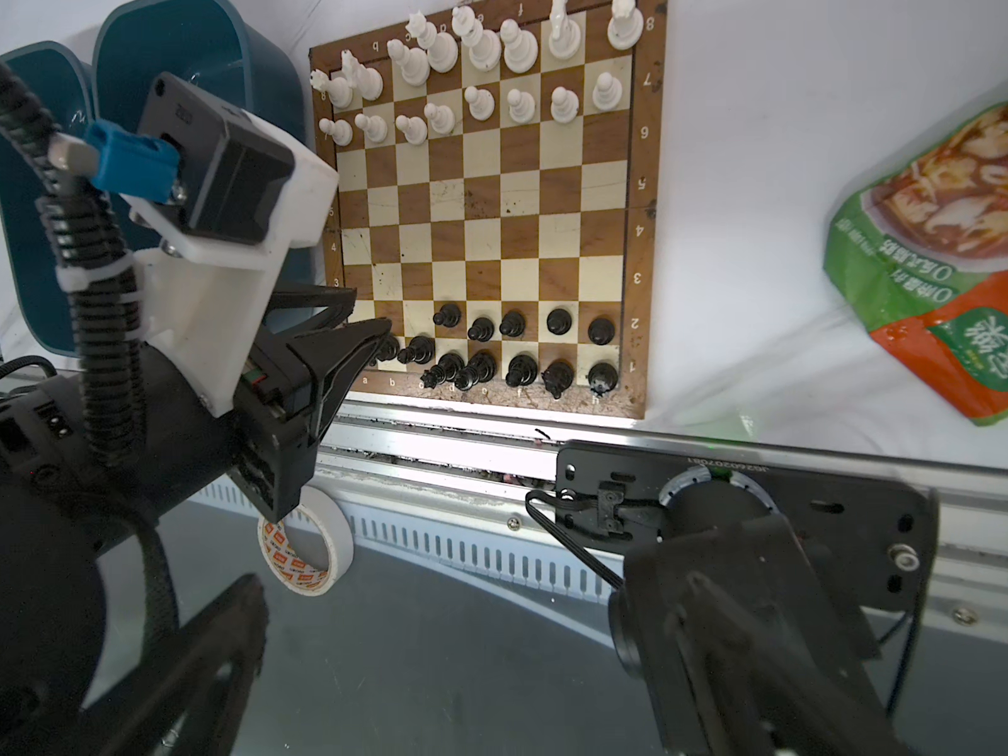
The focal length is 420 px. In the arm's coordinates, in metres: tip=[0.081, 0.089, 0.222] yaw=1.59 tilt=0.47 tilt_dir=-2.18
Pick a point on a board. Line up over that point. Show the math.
Board: at (503, 216)
Where the gripper would land: (581, 382)
Gap right in the picture ≈ -0.054 m
Gap up in the picture ≈ 0.099 m
Picture right, in the arm's axes = (cos(yaw), sin(yaw)) = (cos(1.59), sin(1.59)) = (-0.019, 1.000)
Picture up, in the arm's axes = (-sin(yaw), cos(yaw)) = (-1.000, -0.019)
Move = gap right · picture right + gap up · picture up = -0.054 · (-0.019, 1.000) + 0.099 · (-1.000, -0.019) = (-0.098, -0.056) m
Goal = tip + move = (0.081, 0.089) + (-0.098, -0.056) = (-0.017, 0.033) m
Length of the move = √((-0.098)² + (-0.056)²) = 0.113 m
Lined up before the move (within 0.02 m)? 0.113 ≥ 0.02, so no
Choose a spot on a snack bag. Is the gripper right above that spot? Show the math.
Snack bag: at (956, 258)
Where the gripper would land: (581, 382)
Gap right in the picture ≈ 0.168 m
Gap up in the picture ≈ 0.072 m
Picture right, in the arm's axes = (cos(yaw), sin(yaw)) = (cos(1.59), sin(1.59)) = (-0.019, 1.000)
Picture up, in the arm's axes = (-sin(yaw), cos(yaw)) = (-1.000, -0.019)
Move = gap right · picture right + gap up · picture up = 0.168 · (-0.019, 1.000) + 0.072 · (-1.000, -0.019) = (-0.075, 0.167) m
Goal = tip + move = (0.081, 0.089) + (-0.075, 0.167) = (0.006, 0.256) m
Length of the move = √((-0.075)² + 0.167²) = 0.183 m
Lined up (within 0.02 m)? 0.183 ≥ 0.02, so no
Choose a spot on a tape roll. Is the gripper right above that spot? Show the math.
Tape roll: at (309, 581)
Where the gripper would land: (581, 382)
Gap right in the picture ≈ -0.244 m
Gap up in the picture ≈ -0.207 m
Picture right, in the arm's axes = (cos(yaw), sin(yaw)) = (cos(1.59), sin(1.59)) = (-0.019, 1.000)
Picture up, in the arm's axes = (-sin(yaw), cos(yaw)) = (-1.000, -0.019)
Move = gap right · picture right + gap up · picture up = -0.244 · (-0.019, 1.000) + (-0.207) · (-1.000, -0.019) = (0.212, -0.240) m
Goal = tip + move = (0.081, 0.089) + (0.212, -0.240) = (0.293, -0.151) m
Length of the move = √(0.212² + (-0.240)²) = 0.320 m
Lined up (within 0.02 m)? 0.320 ≥ 0.02, so no
